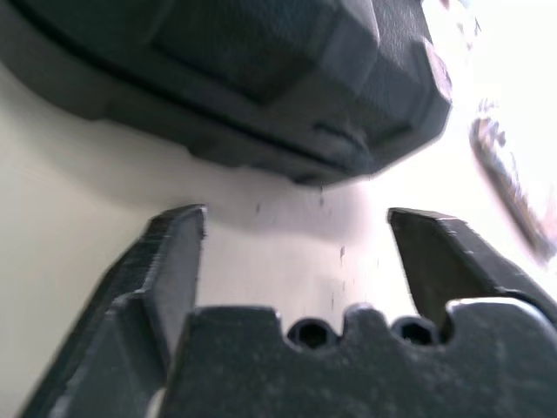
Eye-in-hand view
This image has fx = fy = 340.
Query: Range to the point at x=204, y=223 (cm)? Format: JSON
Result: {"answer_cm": 9.6}
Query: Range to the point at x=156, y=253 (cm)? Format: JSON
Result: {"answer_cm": 6.8}
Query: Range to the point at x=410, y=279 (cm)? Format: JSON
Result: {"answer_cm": 9.6}
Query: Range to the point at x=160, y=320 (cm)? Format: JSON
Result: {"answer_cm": 6.3}
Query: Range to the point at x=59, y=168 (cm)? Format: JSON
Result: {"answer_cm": 8.2}
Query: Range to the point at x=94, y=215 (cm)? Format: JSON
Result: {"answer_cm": 8.4}
